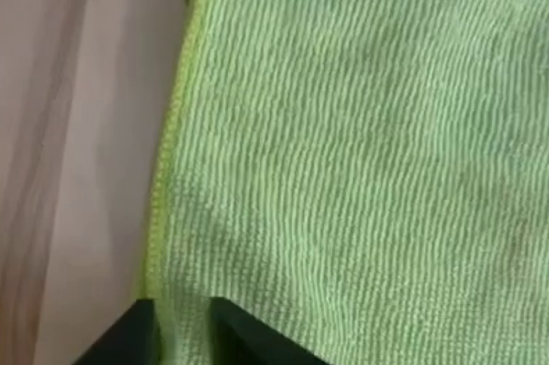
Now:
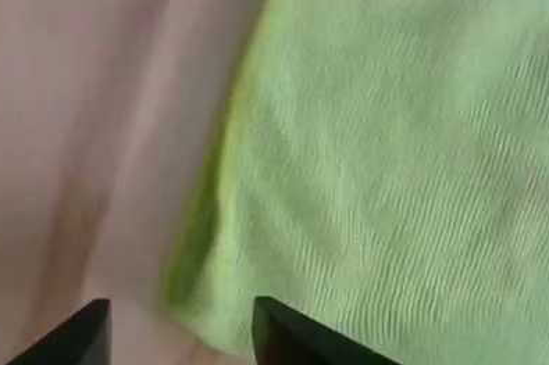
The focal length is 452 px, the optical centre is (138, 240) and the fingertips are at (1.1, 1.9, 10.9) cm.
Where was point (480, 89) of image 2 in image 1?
[454, 114]
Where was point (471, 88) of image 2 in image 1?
[443, 114]
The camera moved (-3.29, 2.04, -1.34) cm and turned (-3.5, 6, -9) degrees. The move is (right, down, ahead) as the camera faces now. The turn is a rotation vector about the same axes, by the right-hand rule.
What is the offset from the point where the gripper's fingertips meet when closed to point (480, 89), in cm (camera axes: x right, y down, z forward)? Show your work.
In image 1: (454, 114)
Lens distortion: small
Corrected for the turn = (454, 114) rotated by (3.5, -6, 9) degrees = (409, 138)
Shift in x = 409 - 480 = -71 px
Pixels from centre = 409 - 138 = 271 px
Depth = (focal length * move right - pixels from centre * move ahead) / shift = (452 * (-3.29) - 271 * (-1.34)) / (-71) = (-1487.08 - (-363.14)) / (-71) = -1123.94 / (-71) = 15.8 cm
Right of the camera: about 12.1 cm
Down from the camera: about -5.4 cm
Offset = (right, down, depth) - fingertips = (12.1, -5.4, 15.8) - (1.1, 1.9, 10.9) = (11.0, -7.3, 4.9) cm
Between the fingers? no
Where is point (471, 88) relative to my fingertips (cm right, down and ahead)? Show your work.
In image 1: (443, 114)
Lens distortion: small
Corrected for the turn = (443, 114) rotated by (3.5, -6, 9) degrees = (399, 137)
Shift in x = 399 - 471 = -72 px
Pixels from centre = 399 - 138 = 261 px
Depth = (focal length * move right - pixels from centre * move ahead) / shift = (452 * (-3.29) - 261 * (-1.34)) / (-72) = (-1487.08 - (-349.74)) / (-72) = -1137.34 / (-72) = 15.8 cm
Right of the camera: about 11.8 cm
Down from the camera: about -5.4 cm
Offset = (right, down, depth) - fingertips = (11.8, -5.4, 15.8) - (1.1, 1.9, 10.9) = (10.7, -7.3, 4.9) cm
Between the fingers? no
